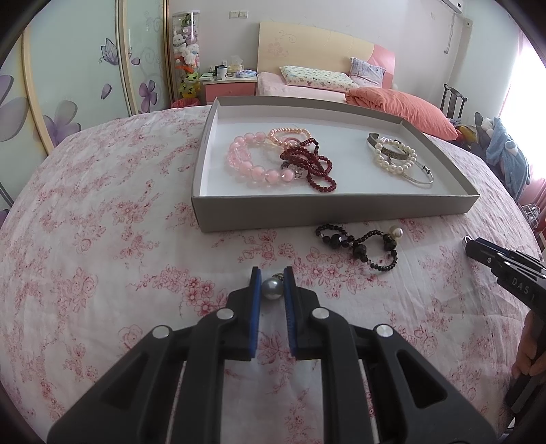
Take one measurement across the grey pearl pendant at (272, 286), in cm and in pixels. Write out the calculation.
Actual size ≈ 1.5 cm
Edges: (272, 275), (272, 299)
Size in pixels = 299 - 275 = 24 px
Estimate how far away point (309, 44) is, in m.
1.434
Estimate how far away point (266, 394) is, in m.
0.084
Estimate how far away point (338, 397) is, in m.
0.038
